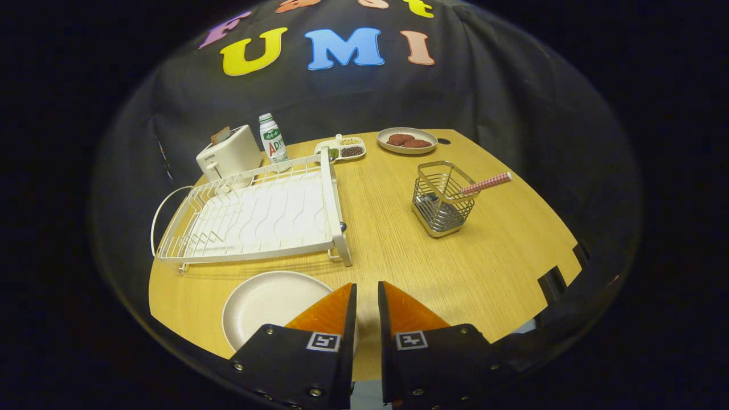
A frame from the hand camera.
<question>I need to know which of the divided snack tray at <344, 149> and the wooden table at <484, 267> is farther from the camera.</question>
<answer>the divided snack tray</answer>
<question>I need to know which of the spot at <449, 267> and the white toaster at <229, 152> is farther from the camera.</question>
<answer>the white toaster at <229, 152></answer>
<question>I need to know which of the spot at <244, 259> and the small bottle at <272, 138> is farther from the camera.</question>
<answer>the small bottle at <272, 138></answer>
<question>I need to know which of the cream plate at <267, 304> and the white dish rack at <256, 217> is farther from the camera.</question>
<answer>the white dish rack</answer>
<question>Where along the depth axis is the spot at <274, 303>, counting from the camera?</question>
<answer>around 18.4 cm</answer>
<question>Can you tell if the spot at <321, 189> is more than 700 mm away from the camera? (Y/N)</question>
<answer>N</answer>
